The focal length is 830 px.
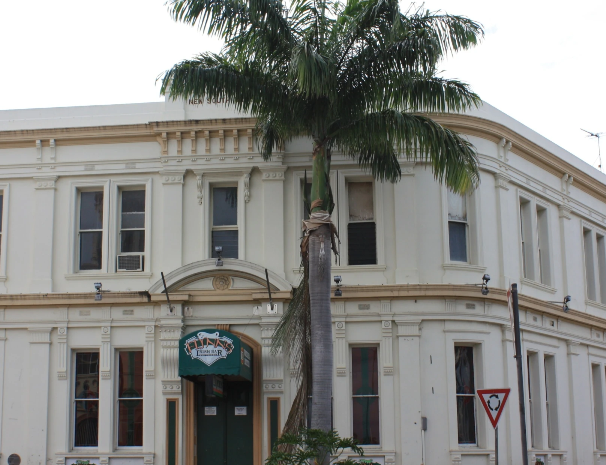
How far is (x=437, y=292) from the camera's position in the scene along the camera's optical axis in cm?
1817

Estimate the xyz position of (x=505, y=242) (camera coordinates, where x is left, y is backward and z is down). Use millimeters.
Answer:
(-4751, -19643, 228)

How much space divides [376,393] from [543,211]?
24.2ft

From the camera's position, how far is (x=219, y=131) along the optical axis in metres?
19.2

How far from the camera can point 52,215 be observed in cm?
1950

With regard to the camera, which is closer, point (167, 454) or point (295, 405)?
point (295, 405)

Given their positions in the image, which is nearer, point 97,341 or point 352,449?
point 352,449

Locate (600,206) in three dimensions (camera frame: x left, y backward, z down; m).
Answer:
(-8.86, -25.04, -0.76)

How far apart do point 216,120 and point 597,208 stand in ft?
40.4

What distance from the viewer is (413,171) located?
19.0 m

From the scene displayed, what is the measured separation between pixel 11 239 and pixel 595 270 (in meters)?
16.0

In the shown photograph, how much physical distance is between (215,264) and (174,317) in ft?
4.98

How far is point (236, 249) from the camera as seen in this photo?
62.7 feet

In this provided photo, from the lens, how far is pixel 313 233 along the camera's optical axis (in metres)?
14.7

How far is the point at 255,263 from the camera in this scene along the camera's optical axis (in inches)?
738

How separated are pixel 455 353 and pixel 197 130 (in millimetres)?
7791

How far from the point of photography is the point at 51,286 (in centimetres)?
1907

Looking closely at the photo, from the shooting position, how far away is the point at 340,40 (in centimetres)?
1511

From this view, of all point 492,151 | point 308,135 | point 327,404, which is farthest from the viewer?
point 492,151

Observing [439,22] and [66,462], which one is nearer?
[439,22]

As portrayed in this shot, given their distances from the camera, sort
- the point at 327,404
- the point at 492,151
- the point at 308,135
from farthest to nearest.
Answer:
the point at 492,151, the point at 308,135, the point at 327,404

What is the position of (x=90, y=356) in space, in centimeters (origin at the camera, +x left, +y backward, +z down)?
(495, -1903, 290)

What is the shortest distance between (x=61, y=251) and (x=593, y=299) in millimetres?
14956
